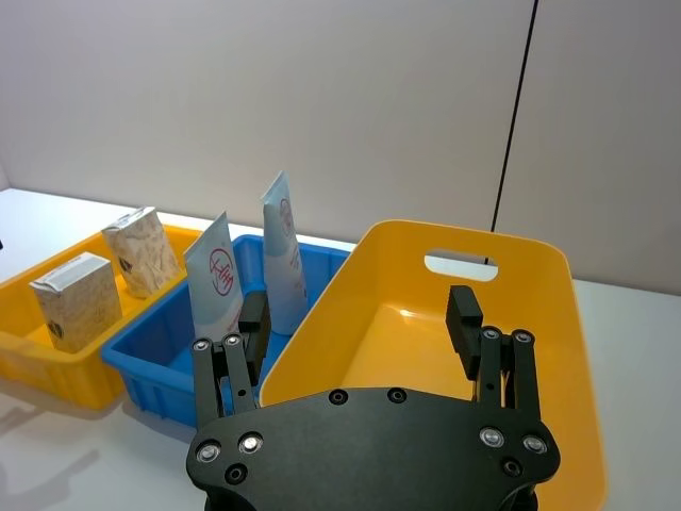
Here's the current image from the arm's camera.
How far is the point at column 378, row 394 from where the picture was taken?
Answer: Maybe 120 millimeters.
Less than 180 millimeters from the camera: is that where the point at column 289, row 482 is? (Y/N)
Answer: Y
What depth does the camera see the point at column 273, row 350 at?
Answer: Close to 429 millimeters.
